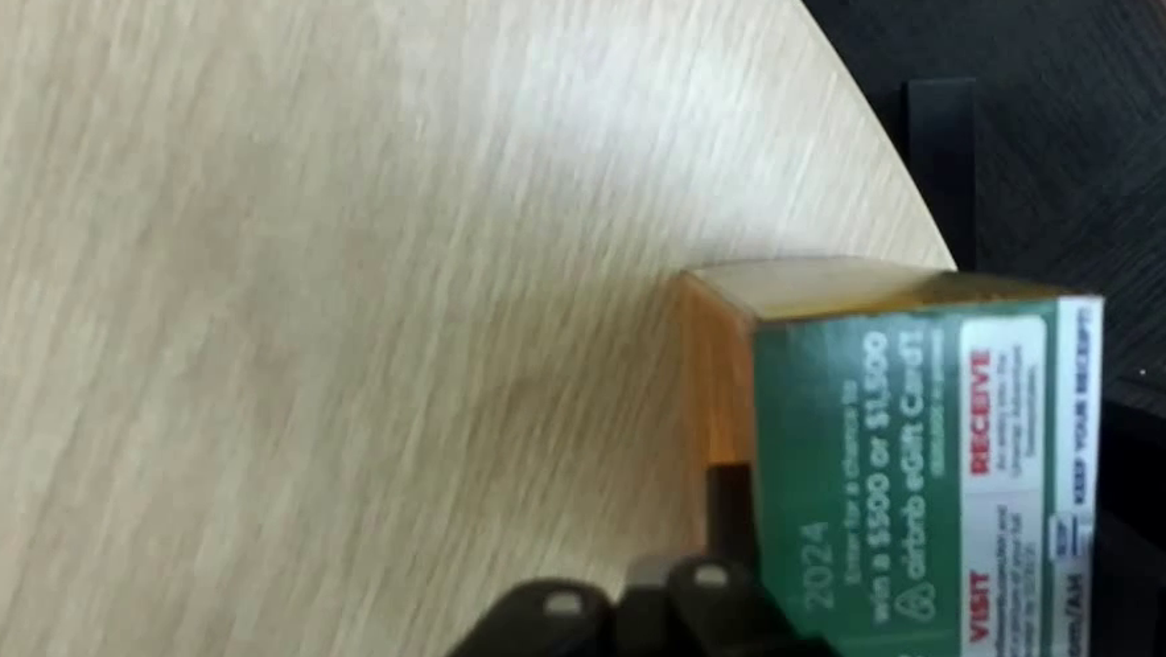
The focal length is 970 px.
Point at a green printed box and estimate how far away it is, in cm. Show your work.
Position in the image: (915, 373)
Edges: (756, 496), (1094, 505)
Apparent span = √((1094 − 756)² + (505 − 496)²) = 338 px
Actual span ≈ 4.9 cm
Depth = focal length × actual span ÷ apparent span = 970 × 4.9 ÷ 338 = 14.1 cm
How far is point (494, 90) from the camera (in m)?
0.227
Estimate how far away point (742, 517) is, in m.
0.144
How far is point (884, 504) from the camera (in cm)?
13.7
